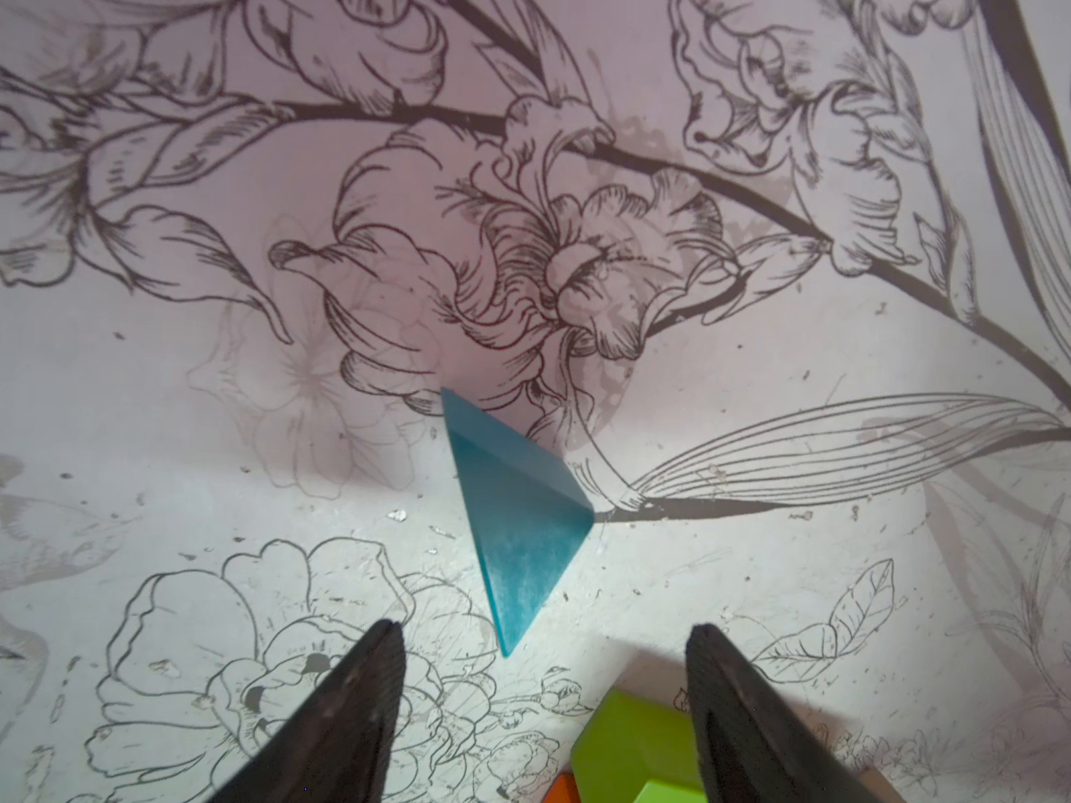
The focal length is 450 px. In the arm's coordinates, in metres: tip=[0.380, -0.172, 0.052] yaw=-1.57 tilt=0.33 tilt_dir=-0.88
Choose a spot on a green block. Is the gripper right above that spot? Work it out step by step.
Green block: pixel (634, 759)
Where the gripper would land: (538, 612)
Offset right in the picture ≈ 0.032 m
Offset up in the picture ≈ -0.063 m
Picture right, in the arm's axes = (cos(yaw), sin(yaw)) = (cos(-1.57), sin(-1.57)) = (0.001, -1.000)
Picture up, in the arm's axes = (-sin(yaw), cos(yaw)) = (1.000, 0.001)
Move = offset right * picture right + offset up * picture up = 0.032 * (0.001, -1.000) + (-0.063) * (1.000, 0.001) = (-0.063, -0.032) m
Target = tip + move = (0.380, -0.172) + (-0.063, -0.032) = (0.317, -0.204) m
Distance to move = sqrt((-0.063)^2 + (-0.032)^2) = 0.071 m
Lined up (within 0.02 m)? 0.071 >= 0.02, so no
